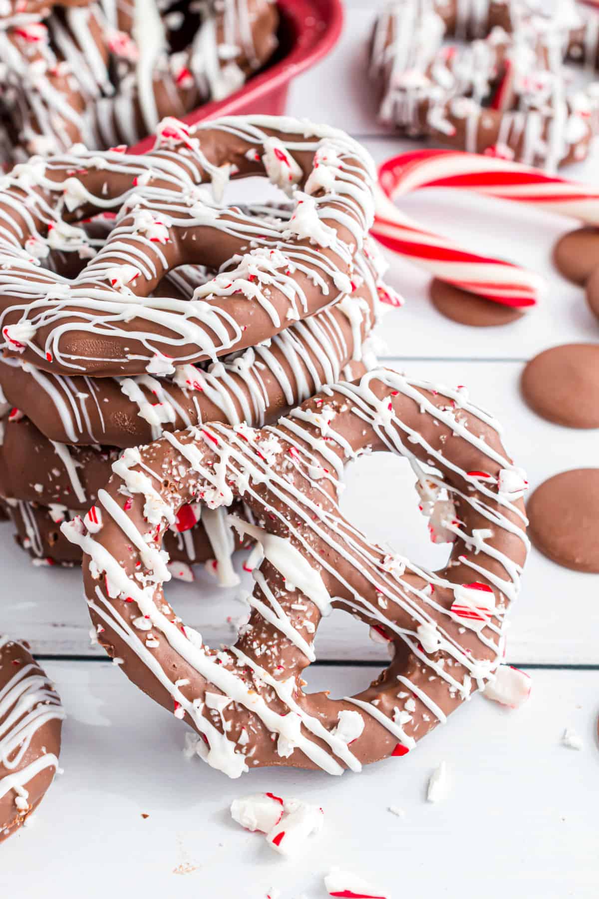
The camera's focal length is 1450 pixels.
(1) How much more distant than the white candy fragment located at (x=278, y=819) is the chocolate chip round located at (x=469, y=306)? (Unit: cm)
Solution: 8.7cm
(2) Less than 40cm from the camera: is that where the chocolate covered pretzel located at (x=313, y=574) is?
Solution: Yes
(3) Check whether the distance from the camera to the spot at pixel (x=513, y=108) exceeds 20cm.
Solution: Yes
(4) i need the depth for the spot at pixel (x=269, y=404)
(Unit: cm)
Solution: 24.5cm
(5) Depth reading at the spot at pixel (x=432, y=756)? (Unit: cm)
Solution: 24.3cm
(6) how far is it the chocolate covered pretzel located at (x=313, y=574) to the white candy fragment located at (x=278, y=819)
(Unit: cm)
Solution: 4.0cm
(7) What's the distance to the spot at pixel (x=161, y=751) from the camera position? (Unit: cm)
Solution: 24.5cm
